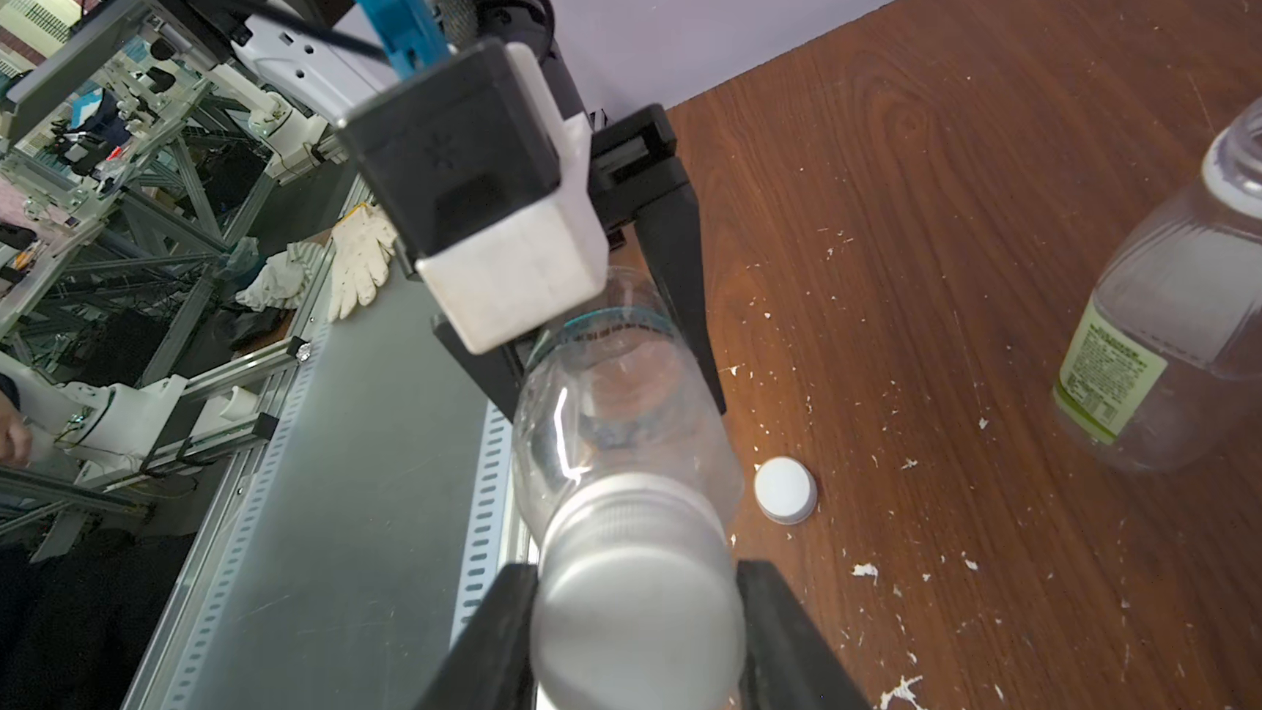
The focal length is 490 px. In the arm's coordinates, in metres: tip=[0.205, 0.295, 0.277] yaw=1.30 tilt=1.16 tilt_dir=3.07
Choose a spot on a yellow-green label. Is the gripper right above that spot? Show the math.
Yellow-green label: at (1112, 371)
Where the gripper would land: (618, 590)
Error right in the image ≈ 0.166 m
Error up in the image ≈ 0.098 m
Image right, in the arm's axes = (cos(yaw), sin(yaw)) = (cos(1.30), sin(1.30)) = (0.267, 0.964)
Image up, in the arm's axes = (-sin(yaw), cos(yaw)) = (-0.964, 0.267)
Move = error right · image right + error up · image up = 0.166 · (0.267, 0.964) + 0.098 · (-0.964, 0.267) = (-0.050, 0.186) m
Goal = tip + move = (0.205, 0.295) + (-0.050, 0.186) = (0.155, 0.481) m
Distance to move = √((-0.050)² + 0.186²) = 0.193 m
Lined up (within 0.02 m)? 0.193 ≥ 0.02, so no
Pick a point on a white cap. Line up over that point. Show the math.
White cap: at (784, 487)
Where the gripper would land: (618, 590)
Error right in the image ≈ 0.007 m
Error up in the image ≈ 0.095 m
Image right, in the arm's axes = (cos(yaw), sin(yaw)) = (cos(1.30), sin(1.30)) = (0.267, 0.964)
Image up, in the arm's axes = (-sin(yaw), cos(yaw)) = (-0.964, 0.267)
Move = error right · image right + error up · image up = 0.007 · (0.267, 0.964) + 0.095 · (-0.964, 0.267) = (-0.090, 0.032) m
Goal = tip + move = (0.205, 0.295) + (-0.090, 0.032) = (0.115, 0.327) m
Distance to move = √((-0.090)² + 0.032²) = 0.096 m
Lined up to begin with (within 0.02 m)? 0.096 ≥ 0.02, so no
